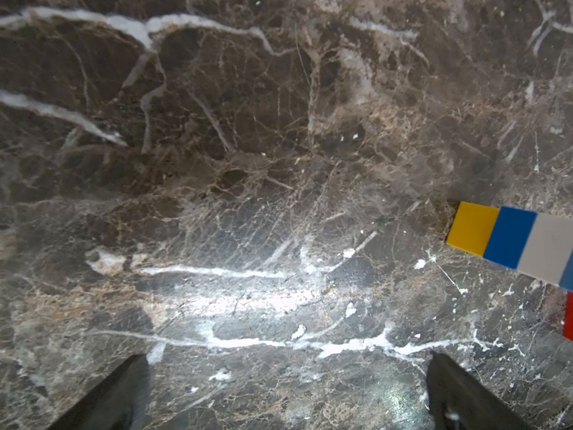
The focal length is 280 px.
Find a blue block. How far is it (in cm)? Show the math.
Location: (516, 220)
Opposite edges: (499, 263), (519, 209)
Size in the image = sqrt((519 - 499)^2 + (263 - 209)^2) = 58 px
Real size: about 3.1 cm
Depth = focal length * real size / size in the image = 280 * 3.1 / 58 = 15.0 cm
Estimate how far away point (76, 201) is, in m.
0.129
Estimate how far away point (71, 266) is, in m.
0.133
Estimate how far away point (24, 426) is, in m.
0.140
